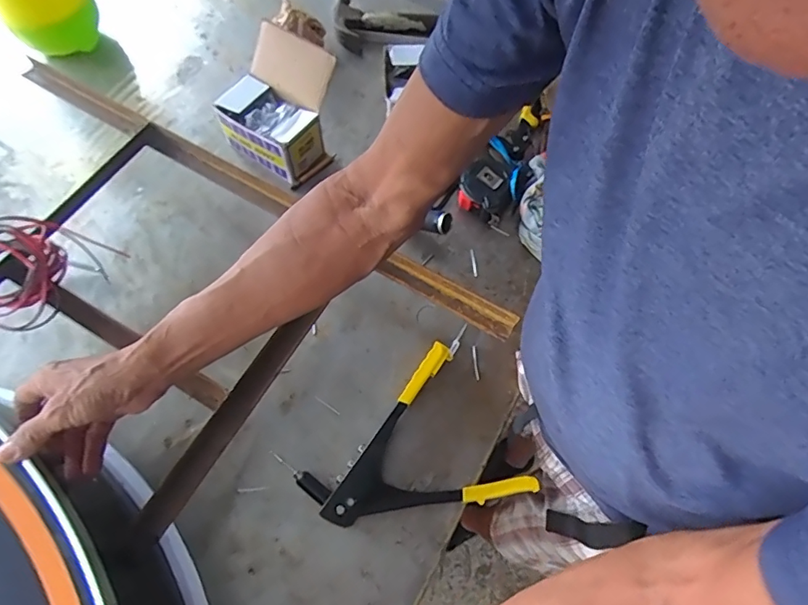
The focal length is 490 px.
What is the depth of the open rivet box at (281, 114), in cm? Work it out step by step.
Edge pixels: (321, 47), (252, 161)
Physical size: about 19.4 cm
Apparent size = sqrt((321 - 252)^2 + (161 - 47)^2) = 133 px
Distance = focal length * physical size / apparent size = 490 * 19.4 / 133 = 71.5 cm
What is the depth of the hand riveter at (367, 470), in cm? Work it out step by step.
Edge pixels: (293, 475), (539, 490)
Physical size: about 28.1 cm
Apparent size = sqrt((539 - 293)^2 + (490 - 475)^2) = 246 px
Distance = focal length * physical size / apparent size = 490 * 28.1 / 246 = 56.0 cm
